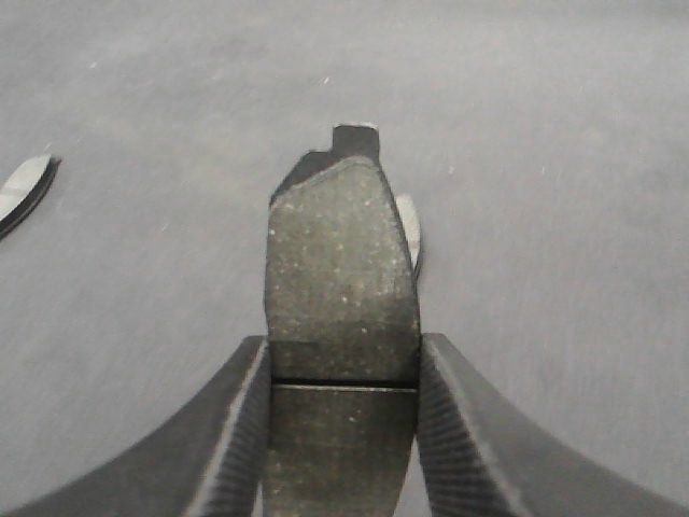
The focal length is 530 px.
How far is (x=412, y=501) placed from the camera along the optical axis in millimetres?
289

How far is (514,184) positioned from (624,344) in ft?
0.49

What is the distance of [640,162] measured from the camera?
0.43 m

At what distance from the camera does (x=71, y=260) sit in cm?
42.5

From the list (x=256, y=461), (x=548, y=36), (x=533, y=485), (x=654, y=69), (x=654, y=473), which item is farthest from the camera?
(x=548, y=36)

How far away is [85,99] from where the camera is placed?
0.57m

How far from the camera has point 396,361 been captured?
119 mm

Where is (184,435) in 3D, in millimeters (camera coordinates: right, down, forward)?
(-24, 29, 80)

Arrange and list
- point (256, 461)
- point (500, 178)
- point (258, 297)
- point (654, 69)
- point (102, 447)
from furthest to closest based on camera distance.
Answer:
point (654, 69)
point (500, 178)
point (258, 297)
point (102, 447)
point (256, 461)

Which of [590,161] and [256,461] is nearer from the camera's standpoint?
[256,461]

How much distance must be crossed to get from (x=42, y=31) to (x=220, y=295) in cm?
52.2

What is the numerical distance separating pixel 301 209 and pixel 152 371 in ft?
0.93

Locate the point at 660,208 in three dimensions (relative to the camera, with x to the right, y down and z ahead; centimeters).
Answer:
(23.4, -2.3, 39.8)

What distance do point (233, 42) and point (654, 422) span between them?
0.55 meters

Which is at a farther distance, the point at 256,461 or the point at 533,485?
the point at 256,461

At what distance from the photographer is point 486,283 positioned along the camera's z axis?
37.1 centimetres

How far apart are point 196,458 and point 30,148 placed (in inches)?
21.57

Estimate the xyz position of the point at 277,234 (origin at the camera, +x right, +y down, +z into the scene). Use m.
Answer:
(-0.014, -0.001, 0.115)

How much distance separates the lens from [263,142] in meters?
0.49

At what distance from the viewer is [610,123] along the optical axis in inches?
18.25

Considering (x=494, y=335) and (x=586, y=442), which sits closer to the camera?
(x=586, y=442)

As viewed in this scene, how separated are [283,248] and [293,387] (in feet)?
0.10

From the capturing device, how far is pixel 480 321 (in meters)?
0.35
